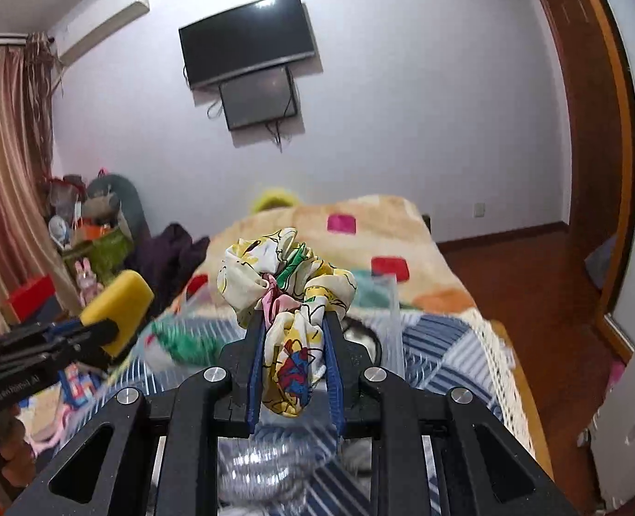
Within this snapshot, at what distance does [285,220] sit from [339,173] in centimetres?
79.4

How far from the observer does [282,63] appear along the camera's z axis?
48.60 inches

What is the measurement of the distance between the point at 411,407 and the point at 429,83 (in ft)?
5.586

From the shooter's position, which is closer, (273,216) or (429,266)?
(429,266)

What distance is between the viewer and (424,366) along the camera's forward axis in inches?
10.71

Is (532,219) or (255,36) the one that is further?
(532,219)

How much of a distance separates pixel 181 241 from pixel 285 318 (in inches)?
34.59

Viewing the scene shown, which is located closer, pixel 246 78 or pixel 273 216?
pixel 273 216

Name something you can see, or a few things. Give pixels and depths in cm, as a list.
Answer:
- printed fabric scrunchie (288, 287): 13.2 cm

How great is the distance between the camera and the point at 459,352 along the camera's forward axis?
0.267 meters

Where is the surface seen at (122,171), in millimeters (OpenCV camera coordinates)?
(-1287, -575, 1522)

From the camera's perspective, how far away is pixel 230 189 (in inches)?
62.62

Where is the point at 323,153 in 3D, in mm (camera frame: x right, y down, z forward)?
(38, -569, 1500)

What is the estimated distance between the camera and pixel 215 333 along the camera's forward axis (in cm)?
38.5

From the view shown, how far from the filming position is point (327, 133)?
1.452 metres

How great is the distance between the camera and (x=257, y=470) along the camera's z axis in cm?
17.4

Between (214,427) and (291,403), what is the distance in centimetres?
4.3

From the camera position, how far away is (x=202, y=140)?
146.4 cm
